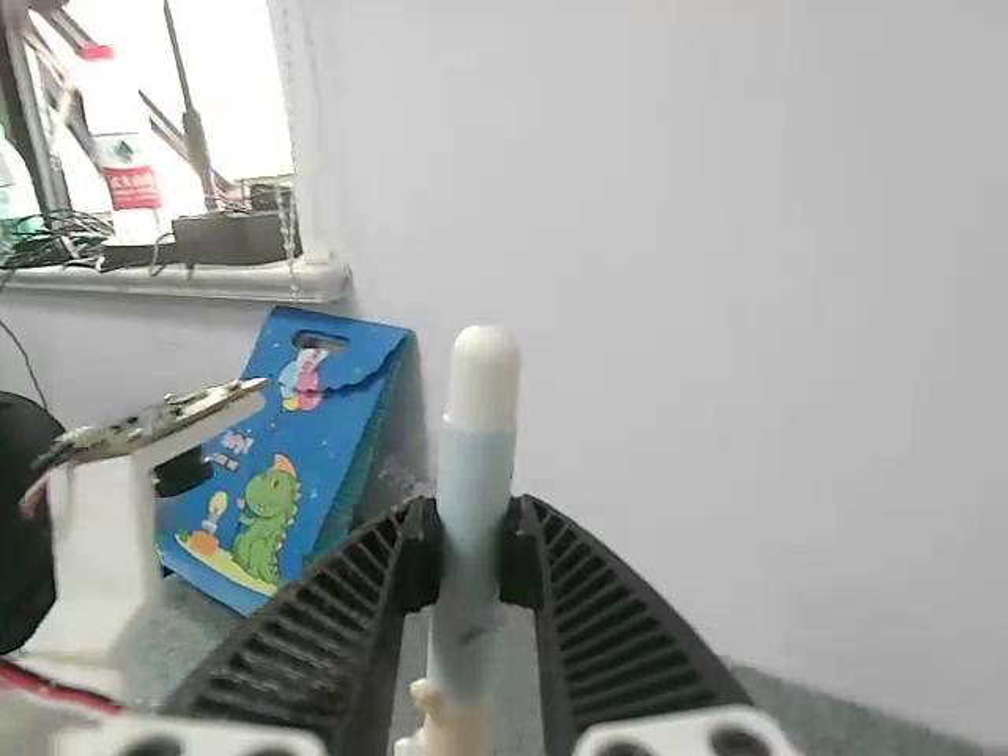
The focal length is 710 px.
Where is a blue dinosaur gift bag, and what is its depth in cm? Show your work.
Position in the image: (274, 507)
Opposite edges: (213, 596), (364, 322)
Size in pixels = √((364 − 213)² + (596 − 322)²) = 313 px
True size ≈ 26.0 cm
Distance = focal length × true size ÷ size in pixels = 710 × 26.0 ÷ 313 = 59.0 cm
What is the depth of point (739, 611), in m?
0.49
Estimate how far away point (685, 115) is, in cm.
43.7
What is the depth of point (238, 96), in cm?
87.3
